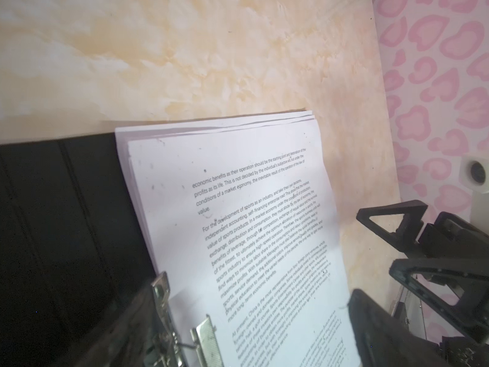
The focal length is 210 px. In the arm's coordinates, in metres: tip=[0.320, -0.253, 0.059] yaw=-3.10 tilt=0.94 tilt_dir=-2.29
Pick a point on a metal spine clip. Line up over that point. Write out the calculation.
Metal spine clip: at (169, 346)
Where the gripper would land: (194, 280)
Offset right in the image ≈ -0.014 m
Offset up in the image ≈ -0.031 m
Image right, in the arm's axes = (cos(yaw), sin(yaw)) = (cos(-3.10), sin(-3.10)) = (-0.999, -0.042)
Image up, in the arm's axes = (-sin(yaw), cos(yaw)) = (0.042, -0.999)
Move = offset right × image right + offset up × image up = -0.014 × (-0.999, -0.042) + (-0.031) × (0.042, -0.999) = (0.013, 0.032) m
Goal = tip + move = (0.320, -0.253) + (0.013, 0.032) = (0.333, -0.221) m
Length of the move = √(0.013² + 0.032²) = 0.035 m
Lined up already (within 0.02 m)? 0.035 ≥ 0.02, so no
